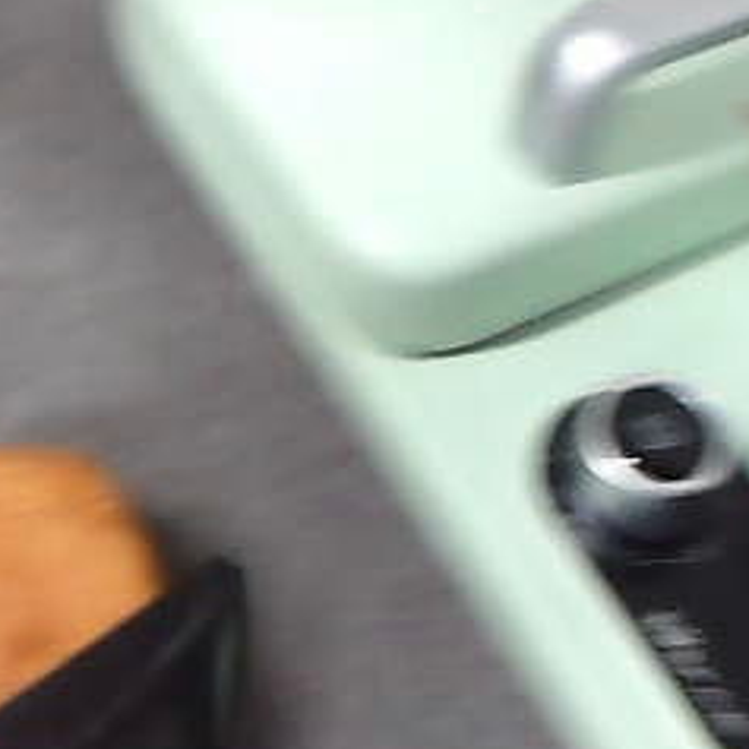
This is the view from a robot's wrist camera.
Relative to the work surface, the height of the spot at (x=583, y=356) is 6 cm.
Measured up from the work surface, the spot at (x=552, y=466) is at 6 cm.
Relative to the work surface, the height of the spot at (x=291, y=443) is 0 cm.
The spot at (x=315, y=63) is 9 cm above the work surface.
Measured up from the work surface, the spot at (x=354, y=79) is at 9 cm.
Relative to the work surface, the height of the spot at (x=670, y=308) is 6 cm.
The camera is 33 cm above the work surface.
